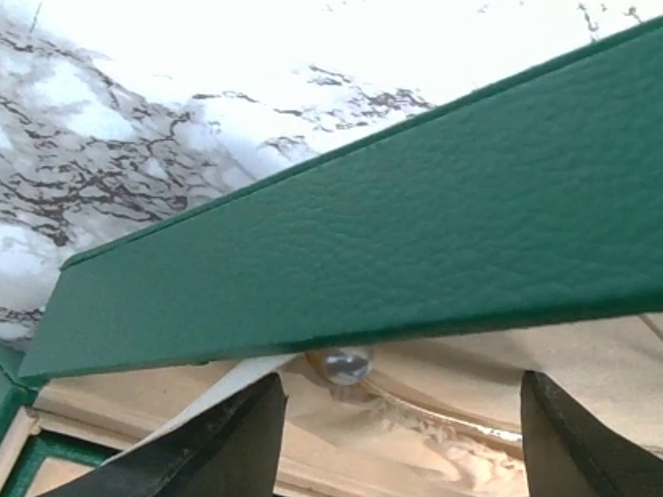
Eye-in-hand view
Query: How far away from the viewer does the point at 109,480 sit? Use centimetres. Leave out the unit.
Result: 9.0
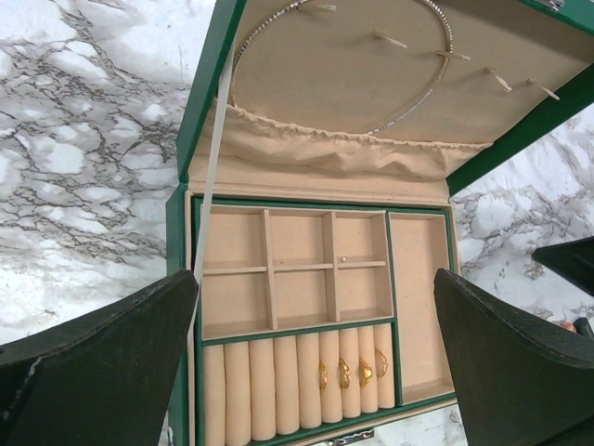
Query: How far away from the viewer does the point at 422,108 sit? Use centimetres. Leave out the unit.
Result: 24.7
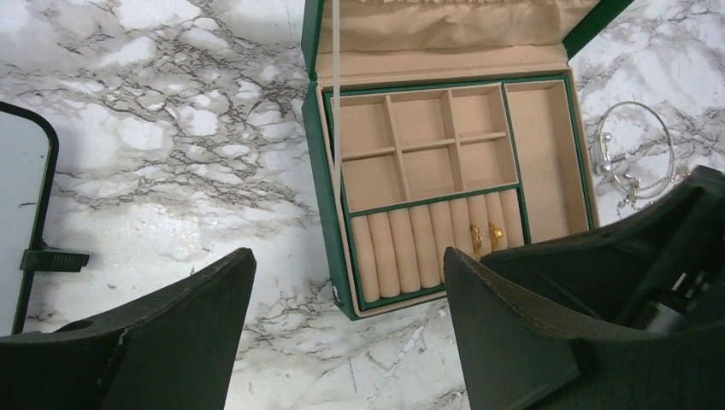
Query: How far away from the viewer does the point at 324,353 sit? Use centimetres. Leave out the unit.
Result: 30.9
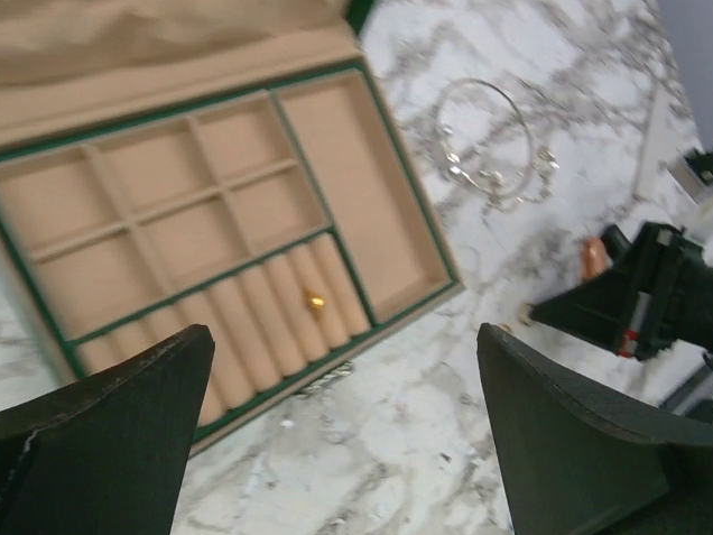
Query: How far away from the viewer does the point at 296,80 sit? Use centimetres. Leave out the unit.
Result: 28.8
